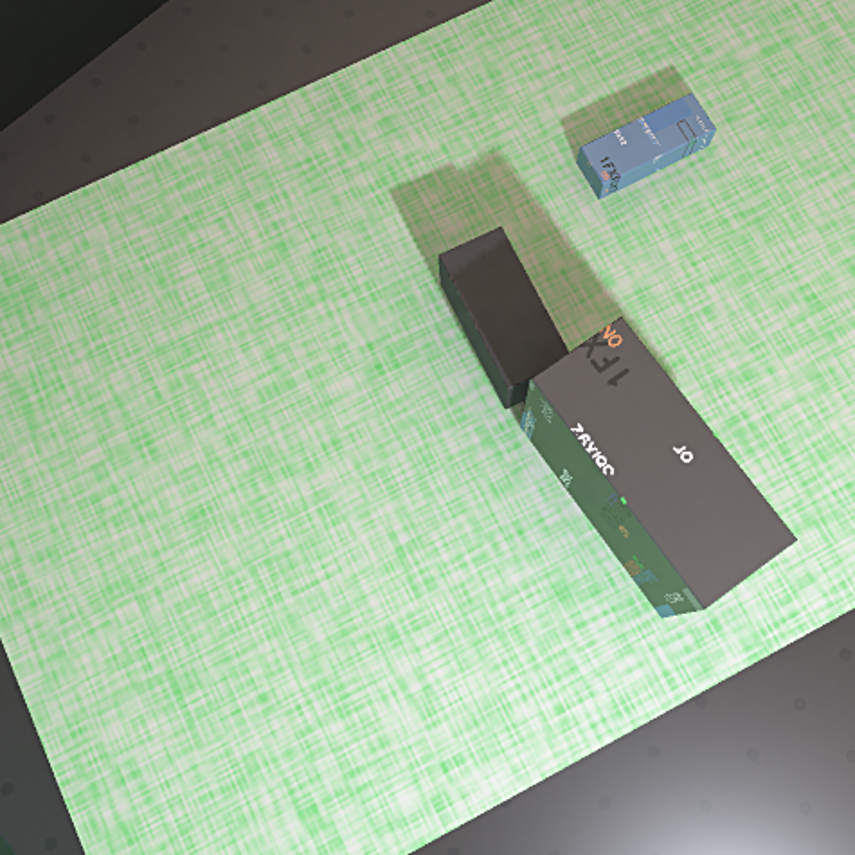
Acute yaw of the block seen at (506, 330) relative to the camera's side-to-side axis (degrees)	64°
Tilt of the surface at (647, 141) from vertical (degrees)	90°
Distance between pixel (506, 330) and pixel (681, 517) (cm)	14 centimetres
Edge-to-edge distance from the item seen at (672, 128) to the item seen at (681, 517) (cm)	11 centimetres
